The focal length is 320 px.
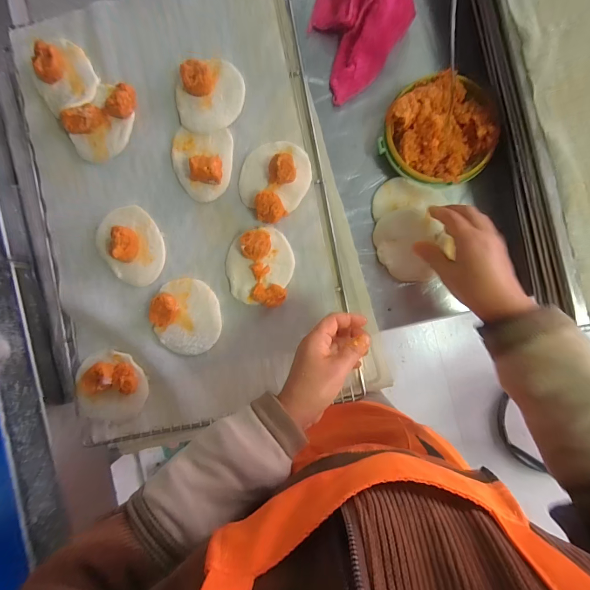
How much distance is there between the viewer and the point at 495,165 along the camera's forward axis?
44.2 cm

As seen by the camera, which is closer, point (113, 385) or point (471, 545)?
point (471, 545)

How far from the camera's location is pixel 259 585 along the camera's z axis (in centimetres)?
17.6

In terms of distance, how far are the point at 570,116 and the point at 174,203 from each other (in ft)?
1.577

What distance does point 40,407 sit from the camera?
42.9 cm

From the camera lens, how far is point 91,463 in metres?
0.460

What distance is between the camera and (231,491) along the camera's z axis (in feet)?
0.857

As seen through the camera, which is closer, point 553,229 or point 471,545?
point 471,545

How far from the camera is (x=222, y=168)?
1.423ft

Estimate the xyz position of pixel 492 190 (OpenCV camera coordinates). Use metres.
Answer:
(0.281, -0.148, 0.453)

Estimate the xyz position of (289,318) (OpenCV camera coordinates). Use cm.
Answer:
(-0.7, 3.0, 42.1)

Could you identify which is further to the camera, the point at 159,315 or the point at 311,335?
the point at 159,315

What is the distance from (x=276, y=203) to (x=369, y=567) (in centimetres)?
35.6

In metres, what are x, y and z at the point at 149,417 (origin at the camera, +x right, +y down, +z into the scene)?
(-0.197, 0.166, 0.430)

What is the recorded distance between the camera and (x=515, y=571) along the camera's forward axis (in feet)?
0.506

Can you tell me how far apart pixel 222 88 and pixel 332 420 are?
0.576m

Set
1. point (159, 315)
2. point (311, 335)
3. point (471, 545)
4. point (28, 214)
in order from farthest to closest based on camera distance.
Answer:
point (28, 214) > point (159, 315) > point (311, 335) > point (471, 545)

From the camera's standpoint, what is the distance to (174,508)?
0.244m

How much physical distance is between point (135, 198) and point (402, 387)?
1086mm

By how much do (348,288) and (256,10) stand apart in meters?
0.398

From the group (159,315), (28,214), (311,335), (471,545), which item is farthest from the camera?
(28,214)

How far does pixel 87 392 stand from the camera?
418 mm

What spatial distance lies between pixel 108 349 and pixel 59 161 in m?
0.271
